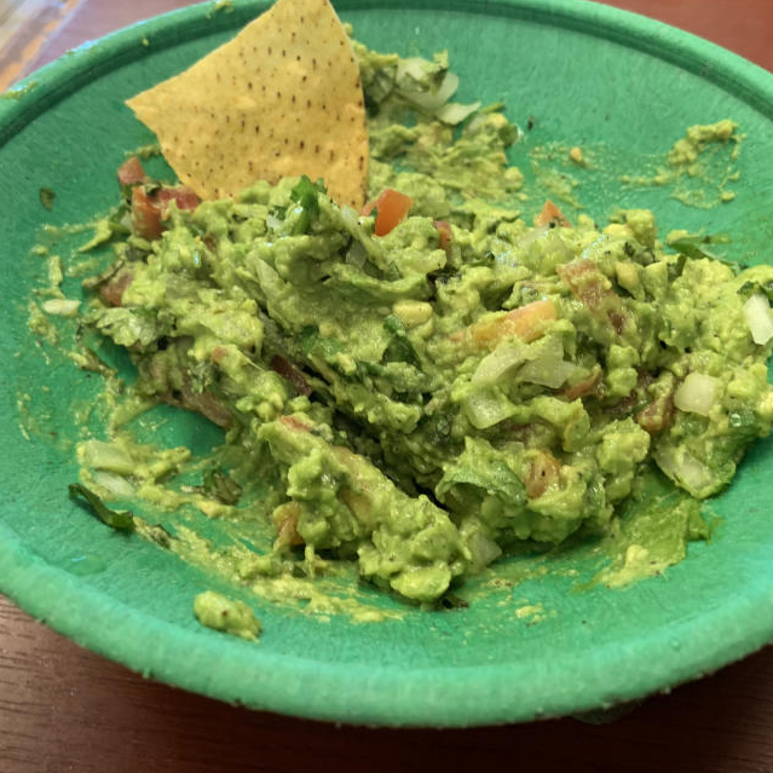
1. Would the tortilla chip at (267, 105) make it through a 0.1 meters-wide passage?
yes
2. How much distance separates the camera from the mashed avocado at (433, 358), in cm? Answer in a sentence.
In camera coordinates, the mashed avocado at (433, 358) has a depth of 23.4 centimeters.
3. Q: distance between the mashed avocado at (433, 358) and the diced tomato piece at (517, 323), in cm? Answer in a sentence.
The mashed avocado at (433, 358) and the diced tomato piece at (517, 323) sit about 1.9 centimeters from each other.
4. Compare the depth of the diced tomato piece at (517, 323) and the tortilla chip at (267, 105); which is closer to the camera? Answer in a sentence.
In the depth comparison of the diced tomato piece at (517, 323) and the tortilla chip at (267, 105), the closer one is the diced tomato piece.
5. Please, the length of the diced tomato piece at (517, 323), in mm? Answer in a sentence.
The maximum extent of the diced tomato piece at (517, 323) is roughly 19 millimeters.
